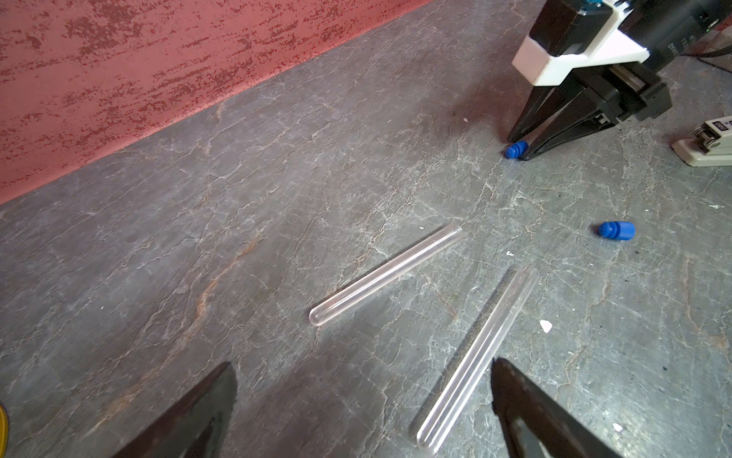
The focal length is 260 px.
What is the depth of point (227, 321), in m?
0.215
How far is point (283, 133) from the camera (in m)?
0.344
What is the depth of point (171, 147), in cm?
34.1
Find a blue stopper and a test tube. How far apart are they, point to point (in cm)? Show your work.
Blue stopper: at (614, 229), depth ≈ 22.9 cm
Test tube: at (379, 277), depth ≈ 22.7 cm
Offset in the image plane ≈ 21.3 cm
Depth offset = 22.9 − 22.7 = 0.2 cm
Straight-line distance = √(offset in the image plane² + depth offset²) = √(21.3² + 0.2²) = 21.3 cm
